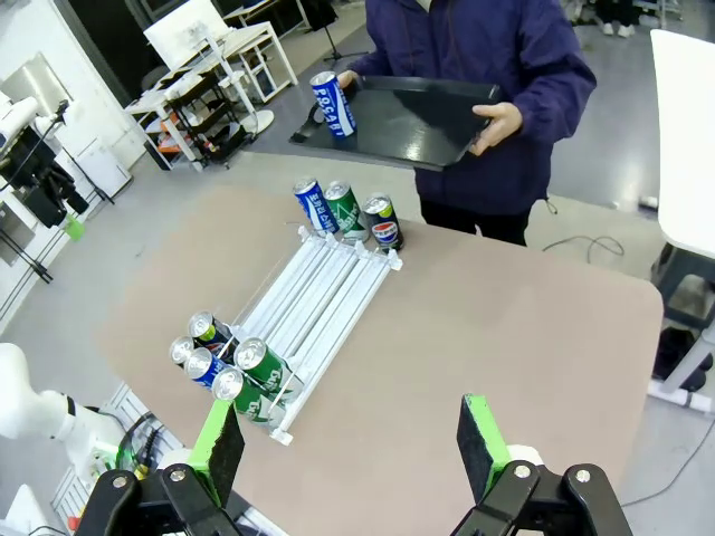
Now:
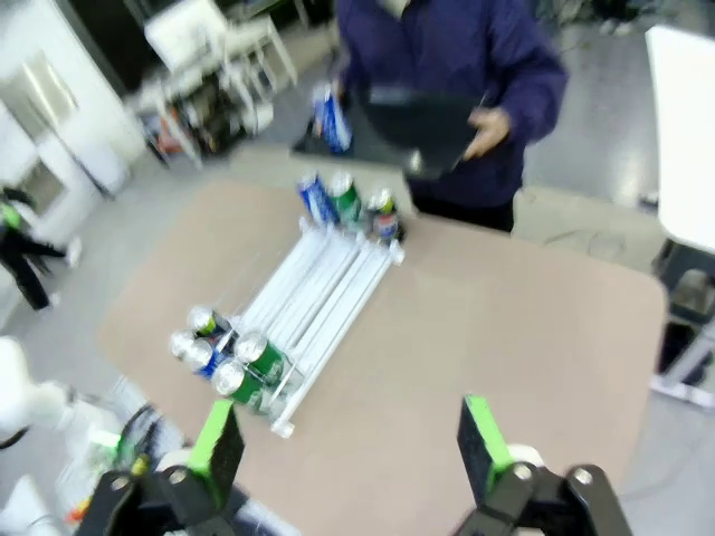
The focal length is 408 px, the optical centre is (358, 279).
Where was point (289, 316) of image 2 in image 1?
[289, 323]
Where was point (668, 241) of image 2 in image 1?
[668, 246]
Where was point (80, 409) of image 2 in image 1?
[80, 416]
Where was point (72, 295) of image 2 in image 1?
[71, 300]
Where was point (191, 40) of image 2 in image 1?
[191, 41]
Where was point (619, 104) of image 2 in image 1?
[618, 108]
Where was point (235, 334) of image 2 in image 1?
[235, 341]
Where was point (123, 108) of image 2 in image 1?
[122, 111]
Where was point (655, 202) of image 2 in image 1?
[655, 207]
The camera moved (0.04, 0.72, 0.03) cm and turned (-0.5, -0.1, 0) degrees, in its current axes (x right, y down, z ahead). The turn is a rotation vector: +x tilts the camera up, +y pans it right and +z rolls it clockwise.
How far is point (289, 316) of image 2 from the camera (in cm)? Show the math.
Same point in image 1: (289, 323)
Lens distortion: small
With the camera's turn undone = (289, 323) rotated by (0.5, 0.1, 0) degrees = (290, 319)
Disparity in y = 319 - 316 = 3 px, too small to triangulate
Depth by eye ≈ 73.4 cm
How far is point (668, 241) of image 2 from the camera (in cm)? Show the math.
Same point in image 1: (668, 246)
Lens distortion: too large to triangulate
Depth by eye ≈ 131.8 cm
